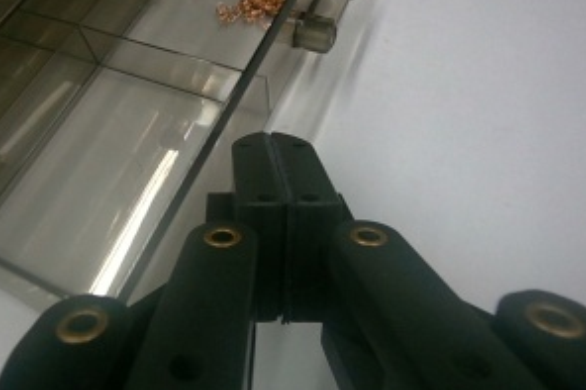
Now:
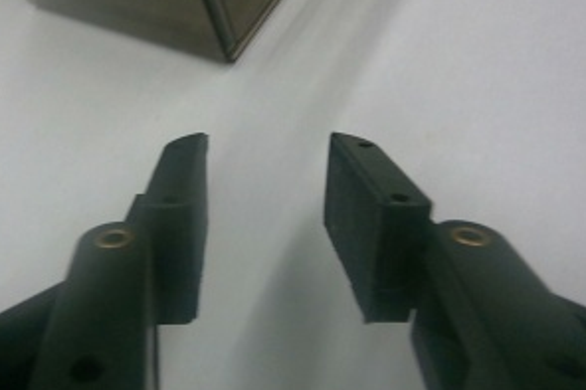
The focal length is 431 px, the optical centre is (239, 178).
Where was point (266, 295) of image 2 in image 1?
out of view
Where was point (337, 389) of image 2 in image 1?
out of view
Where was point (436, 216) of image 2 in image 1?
on the gripper
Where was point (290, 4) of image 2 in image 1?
[41, 168]
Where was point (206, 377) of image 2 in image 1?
out of view
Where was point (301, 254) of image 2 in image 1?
out of view
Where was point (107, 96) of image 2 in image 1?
out of view
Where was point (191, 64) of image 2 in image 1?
out of view
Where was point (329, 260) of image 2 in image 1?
out of view
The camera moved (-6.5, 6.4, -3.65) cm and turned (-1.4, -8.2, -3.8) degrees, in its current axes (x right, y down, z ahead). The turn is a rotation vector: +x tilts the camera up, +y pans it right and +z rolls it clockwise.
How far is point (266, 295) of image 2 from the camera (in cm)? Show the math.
Match in image 1: out of view, so can't triangulate
Depth ≈ 12.6 cm
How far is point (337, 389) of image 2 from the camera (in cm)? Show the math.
Match in image 1: out of view, so can't triangulate
Depth ≈ 11.0 cm
